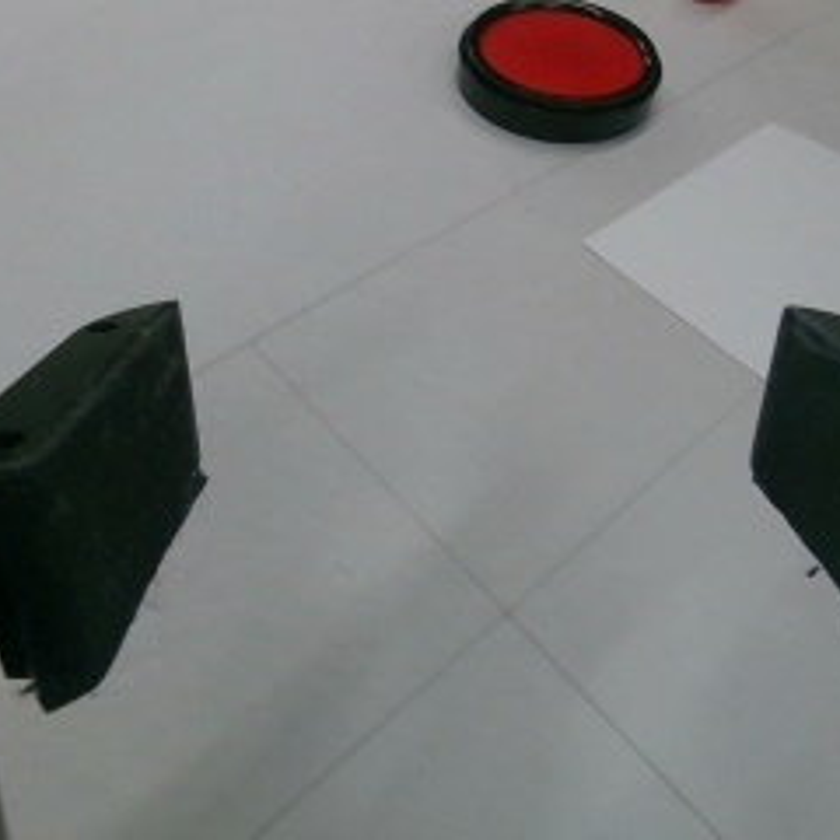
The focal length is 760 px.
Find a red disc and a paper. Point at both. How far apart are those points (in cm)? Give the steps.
Red disc: at (558, 50), depth ≈ 25.6 cm
Paper: at (785, 229), depth ≈ 23.1 cm
Offset in the image plane ≈ 9.3 cm
Depth offset = 25.6 − 23.1 = 2.5 cm
Total distance = √(offset in the image plane² + depth offset²) = √(9.3² + 2.5²) = 9.6 cm
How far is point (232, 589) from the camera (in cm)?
15.5
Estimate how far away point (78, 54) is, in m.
0.257
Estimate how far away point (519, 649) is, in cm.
15.2
